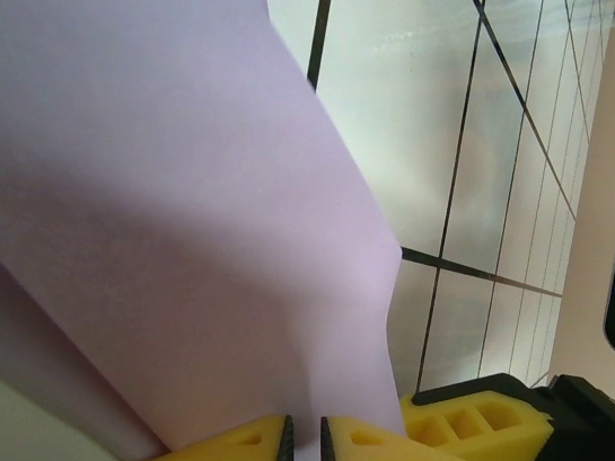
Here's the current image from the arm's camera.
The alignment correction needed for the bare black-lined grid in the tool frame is 3.7 cm right and 0.9 cm up.
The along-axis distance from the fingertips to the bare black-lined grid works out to 7.2 cm.
